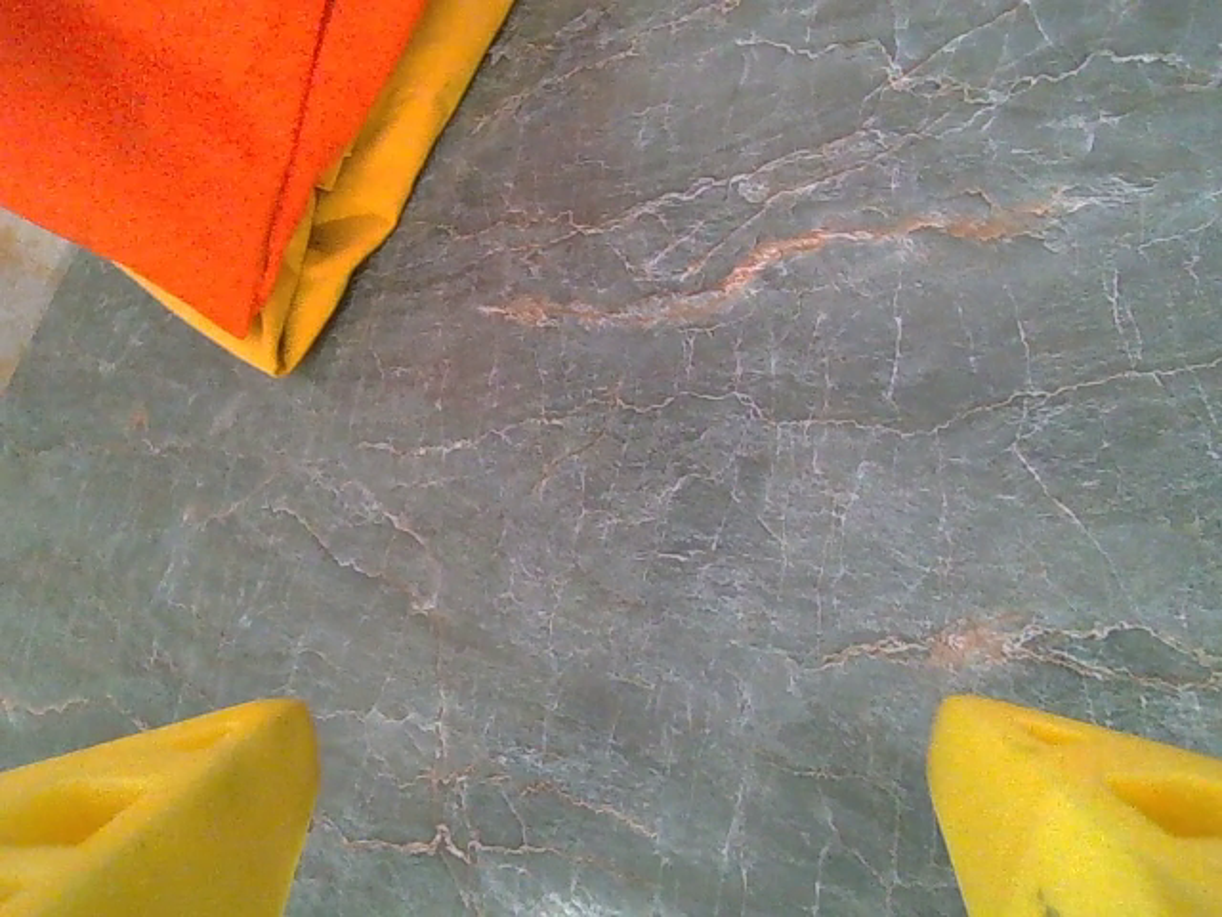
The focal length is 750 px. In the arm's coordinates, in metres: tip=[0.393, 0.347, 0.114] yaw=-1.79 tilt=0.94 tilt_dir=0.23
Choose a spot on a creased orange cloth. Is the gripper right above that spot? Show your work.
Creased orange cloth: at (172, 128)
Where the gripper would land: (829, 732)
Gap right in the image ≈ -0.176 m
Gap up in the image ≈ 0.188 m
Image right, in the arm's axes = (cos(yaw), sin(yaw)) = (cos(-1.79), sin(-1.79)) = (-0.217, -0.976)
Image up, in the arm's axes = (-sin(yaw), cos(yaw)) = (0.976, -0.217)
Move = gap right · image right + gap up · image up = -0.176 · (-0.217, -0.976) + 0.188 · (0.976, -0.217) = (0.222, 0.131) m
Goal = tip + move = (0.393, 0.347) + (0.222, 0.131) = (0.615, 0.478) m
Distance to move = √(0.222² + 0.131²) = 0.258 m
Lined up (within 0.02 m)? 0.258 ≥ 0.02, so no
